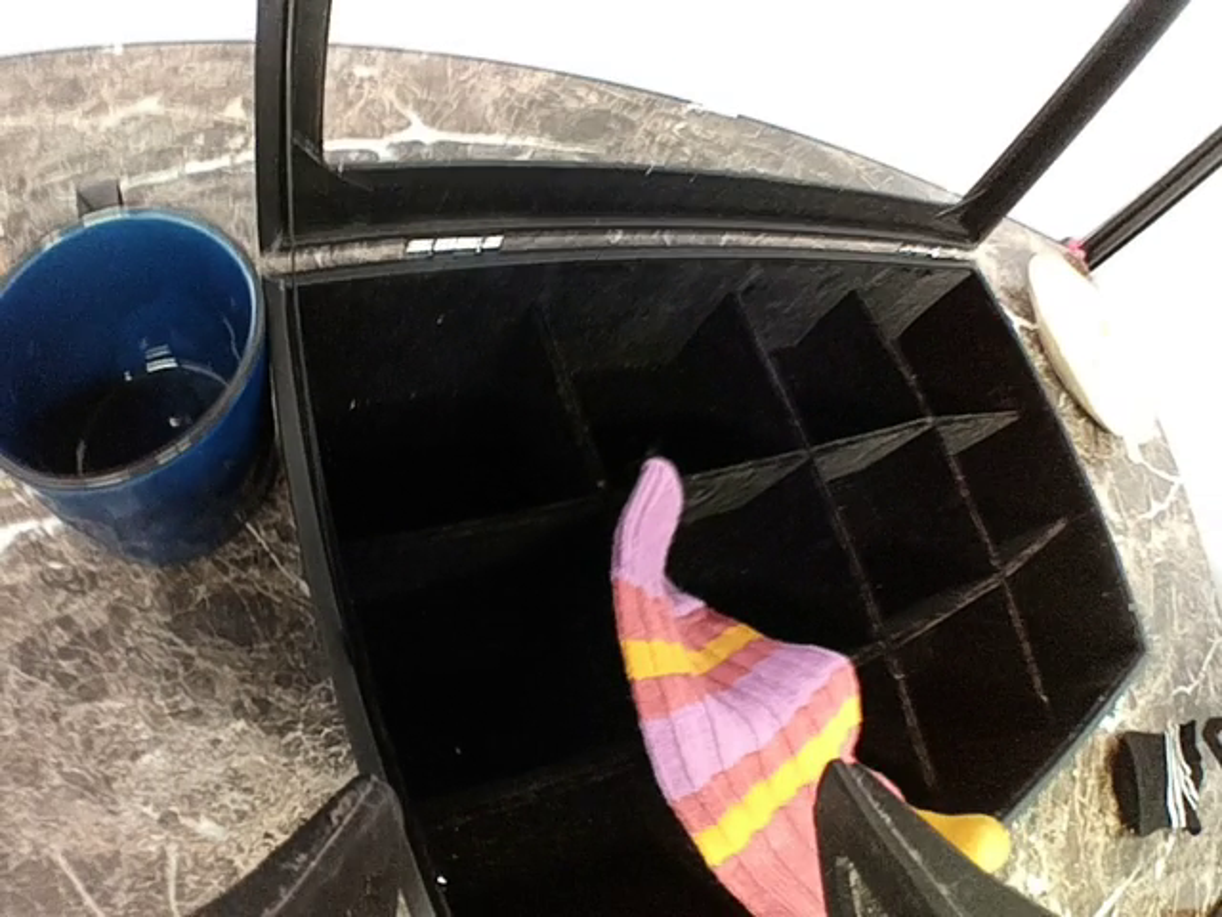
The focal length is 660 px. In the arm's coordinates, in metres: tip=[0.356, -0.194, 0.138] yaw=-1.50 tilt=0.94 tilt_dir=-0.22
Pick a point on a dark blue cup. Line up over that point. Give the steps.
Dark blue cup: at (134, 362)
Spot straight below the gripper: (496, 789)
Error right in the picture ≈ -0.140 m
Error up in the picture ≈ 0.130 m
Picture right, in the arm's axes = (cos(yaw), sin(yaw)) = (cos(-1.50), sin(-1.50)) = (0.071, -0.997)
Picture up, in the arm's axes = (-sin(yaw), cos(yaw)) = (0.997, 0.071)
Move = error right × picture right + error up × picture up = -0.140 × (0.071, -0.997) + 0.130 × (0.997, 0.071) = (0.120, 0.149) m
Goal = tip + move = (0.356, -0.194) + (0.120, 0.149) = (0.476, -0.045) m
Length of the move = √(0.120² + 0.149²) = 0.191 m
Lined up before the move (within 0.02 m)? 0.191 ≥ 0.02, so no
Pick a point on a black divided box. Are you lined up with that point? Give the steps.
Black divided box: at (892, 511)
Spot straight below the gripper: (496, 789)
Error right in the picture ≈ 0.183 m
Error up in the picture ≈ 0.111 m
Picture right, in the arm's axes = (cos(yaw), sin(yaw)) = (cos(-1.50), sin(-1.50)) = (0.071, -0.997)
Picture up, in the arm's axes = (-sin(yaw), cos(yaw)) = (0.997, 0.071)
Move = error right × picture right + error up × picture up = 0.183 × (0.071, -0.997) + 0.111 × (0.997, 0.071) = (0.124, -0.175) m
Goal = tip + move = (0.356, -0.194) + (0.124, -0.175) = (0.480, -0.369) m
Length of the move = √(0.124² + (-0.175)²) = 0.214 m
Lined up (within 0.02 m)? 0.214 ≥ 0.02, so no
